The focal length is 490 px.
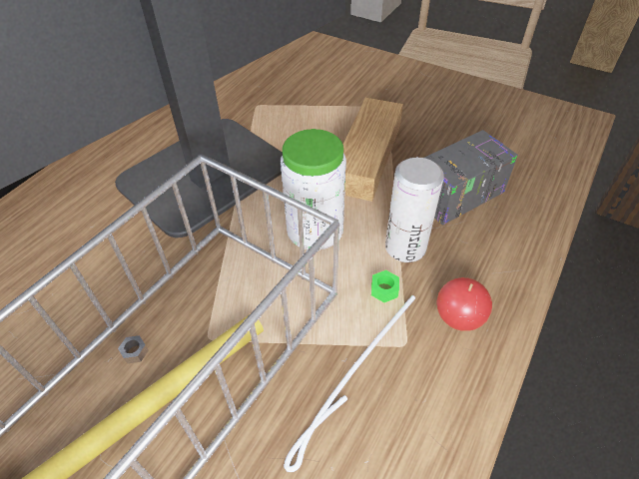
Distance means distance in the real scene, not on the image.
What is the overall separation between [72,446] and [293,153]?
36.4cm

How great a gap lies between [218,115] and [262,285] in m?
0.237

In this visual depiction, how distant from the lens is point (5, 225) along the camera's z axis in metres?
0.682

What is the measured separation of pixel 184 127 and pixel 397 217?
0.961 ft

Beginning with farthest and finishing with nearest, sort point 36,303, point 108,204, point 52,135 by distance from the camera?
point 108,204
point 52,135
point 36,303

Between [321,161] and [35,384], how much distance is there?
1.229 ft

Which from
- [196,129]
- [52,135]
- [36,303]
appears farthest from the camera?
[196,129]

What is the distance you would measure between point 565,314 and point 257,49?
135.9cm

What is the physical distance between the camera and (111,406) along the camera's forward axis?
1.685ft

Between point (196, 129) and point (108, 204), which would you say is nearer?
point (196, 129)

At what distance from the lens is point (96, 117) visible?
1.843 feet

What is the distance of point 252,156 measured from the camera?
754 millimetres

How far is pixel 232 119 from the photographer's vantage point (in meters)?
0.834

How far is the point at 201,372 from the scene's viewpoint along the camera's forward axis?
393 mm

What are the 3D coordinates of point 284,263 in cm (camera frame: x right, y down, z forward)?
(-4.5, 3.1, 61.9)

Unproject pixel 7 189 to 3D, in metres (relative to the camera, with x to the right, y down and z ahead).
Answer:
(-0.497, -0.080, 0.786)

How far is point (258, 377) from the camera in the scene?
0.533 metres

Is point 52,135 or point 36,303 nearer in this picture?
point 36,303

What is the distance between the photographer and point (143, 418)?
0.489m

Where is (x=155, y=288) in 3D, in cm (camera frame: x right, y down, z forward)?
(-19.9, 6.0, 59.8)

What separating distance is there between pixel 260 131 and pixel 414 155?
25.3 centimetres

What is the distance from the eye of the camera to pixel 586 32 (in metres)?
2.435
